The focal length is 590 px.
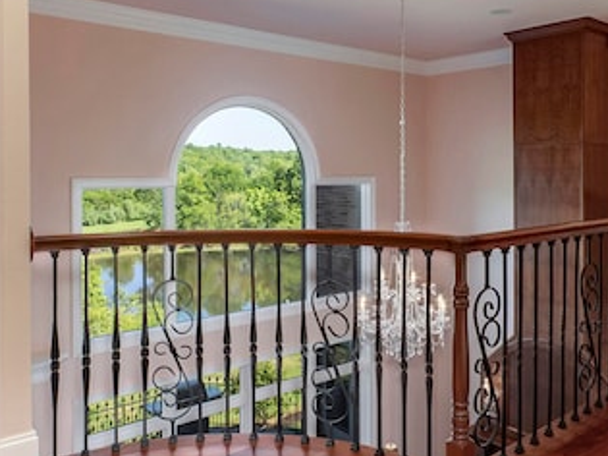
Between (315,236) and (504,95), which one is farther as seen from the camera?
(504,95)

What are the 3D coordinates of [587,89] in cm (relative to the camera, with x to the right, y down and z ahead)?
(289, -140, 559)

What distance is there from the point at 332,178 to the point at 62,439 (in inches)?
148

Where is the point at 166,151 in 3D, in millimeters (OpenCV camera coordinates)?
(-1315, -768, 5845)

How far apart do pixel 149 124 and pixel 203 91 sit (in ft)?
2.20

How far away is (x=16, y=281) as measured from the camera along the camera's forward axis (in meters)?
2.35

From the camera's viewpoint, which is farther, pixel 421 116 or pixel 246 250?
pixel 421 116

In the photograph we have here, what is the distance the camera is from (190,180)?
6.18 metres

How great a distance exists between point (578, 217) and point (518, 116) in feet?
4.28

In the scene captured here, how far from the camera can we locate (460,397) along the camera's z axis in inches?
93.9

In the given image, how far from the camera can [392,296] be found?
5.40 metres

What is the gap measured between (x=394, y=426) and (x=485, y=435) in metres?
5.21

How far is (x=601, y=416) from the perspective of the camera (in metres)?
2.95

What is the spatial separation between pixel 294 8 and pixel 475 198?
362cm

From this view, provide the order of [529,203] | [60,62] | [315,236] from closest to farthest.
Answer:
[315,236] → [60,62] → [529,203]

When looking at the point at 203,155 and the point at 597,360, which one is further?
the point at 203,155

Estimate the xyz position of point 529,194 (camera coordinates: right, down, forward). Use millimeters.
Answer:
(2467, -373, 6149)

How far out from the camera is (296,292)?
706 cm

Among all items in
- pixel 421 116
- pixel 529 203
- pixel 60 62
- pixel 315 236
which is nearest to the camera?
pixel 315 236

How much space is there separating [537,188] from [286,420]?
4365 millimetres

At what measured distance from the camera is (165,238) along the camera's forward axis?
2.74 metres

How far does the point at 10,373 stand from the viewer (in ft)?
7.78

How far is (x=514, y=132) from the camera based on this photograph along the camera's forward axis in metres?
6.31
